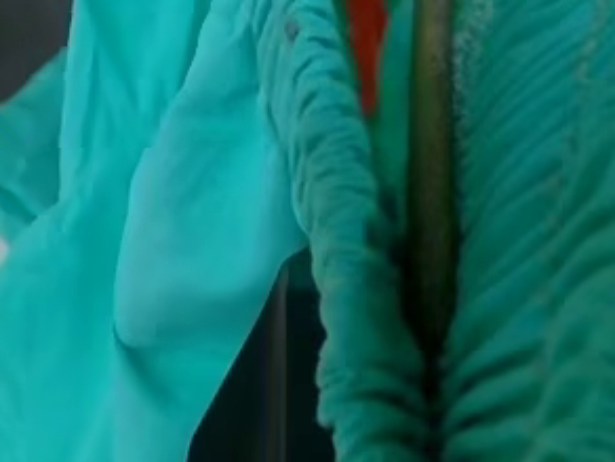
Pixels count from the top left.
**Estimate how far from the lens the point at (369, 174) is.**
6.9 centimetres

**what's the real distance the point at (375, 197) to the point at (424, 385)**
1.5 centimetres

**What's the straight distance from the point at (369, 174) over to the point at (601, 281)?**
2.0 centimetres

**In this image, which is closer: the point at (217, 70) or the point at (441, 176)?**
the point at (441, 176)

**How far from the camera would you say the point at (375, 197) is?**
6.9 centimetres

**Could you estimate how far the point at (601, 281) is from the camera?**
6.1 centimetres

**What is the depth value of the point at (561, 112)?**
6.7 centimetres

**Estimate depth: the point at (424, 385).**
6.6 centimetres

